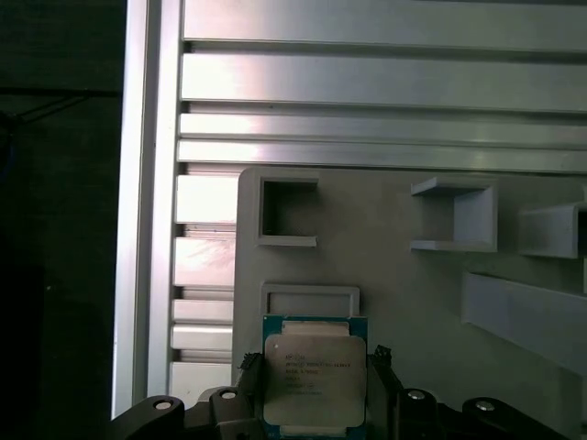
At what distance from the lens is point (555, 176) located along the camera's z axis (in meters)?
0.234

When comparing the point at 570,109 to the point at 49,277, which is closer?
the point at 570,109

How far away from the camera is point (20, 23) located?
1097 millimetres

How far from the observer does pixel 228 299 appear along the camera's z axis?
233 millimetres

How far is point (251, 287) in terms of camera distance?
0.224 meters

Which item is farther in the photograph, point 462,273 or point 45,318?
point 45,318

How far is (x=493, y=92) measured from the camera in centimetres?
23.3

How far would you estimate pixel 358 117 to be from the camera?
0.770 feet

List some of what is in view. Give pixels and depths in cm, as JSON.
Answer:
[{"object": "deeper square pocket", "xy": [287, 211], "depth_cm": 22.6}, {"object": "shallow framed pocket", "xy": [311, 299], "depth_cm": 21.2}, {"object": "cpu", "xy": [315, 380], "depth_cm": 15.2}]

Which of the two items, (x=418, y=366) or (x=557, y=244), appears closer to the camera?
(x=557, y=244)

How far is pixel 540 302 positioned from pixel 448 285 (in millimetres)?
68

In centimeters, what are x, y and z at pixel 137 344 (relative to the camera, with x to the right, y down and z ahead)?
(-10.0, 7.7, 23.3)

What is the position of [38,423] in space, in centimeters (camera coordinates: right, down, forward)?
(-74.8, 58.6, 106.2)

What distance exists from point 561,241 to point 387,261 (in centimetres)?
9.2

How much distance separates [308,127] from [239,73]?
57 millimetres

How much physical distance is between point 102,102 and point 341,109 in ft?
3.550

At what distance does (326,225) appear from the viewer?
8.89 inches

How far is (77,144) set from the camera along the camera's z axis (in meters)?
1.083
